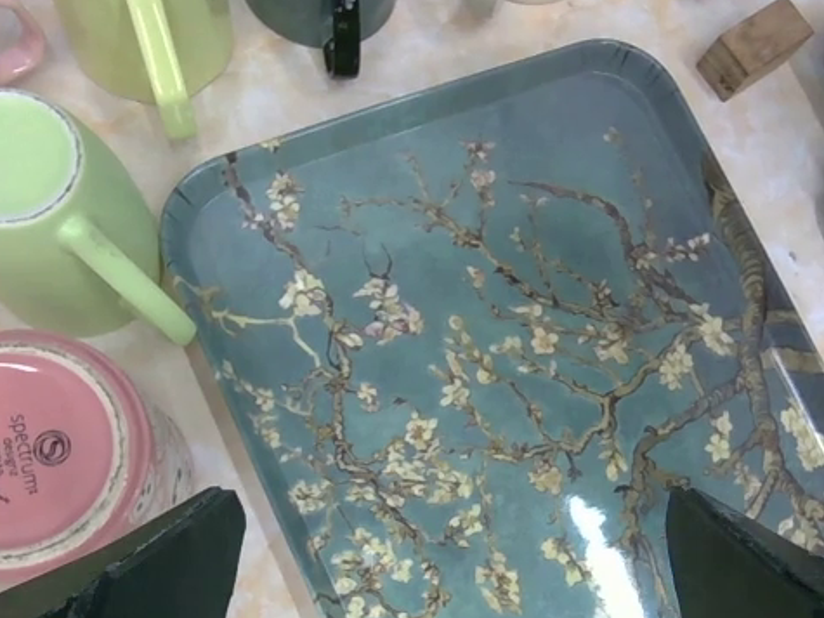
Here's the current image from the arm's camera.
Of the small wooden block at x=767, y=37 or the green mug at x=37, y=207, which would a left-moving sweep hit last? the green mug
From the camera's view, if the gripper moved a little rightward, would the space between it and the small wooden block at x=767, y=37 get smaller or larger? smaller
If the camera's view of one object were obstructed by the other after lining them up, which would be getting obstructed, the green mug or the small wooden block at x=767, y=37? the small wooden block
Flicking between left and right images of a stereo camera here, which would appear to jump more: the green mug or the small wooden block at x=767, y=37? the green mug
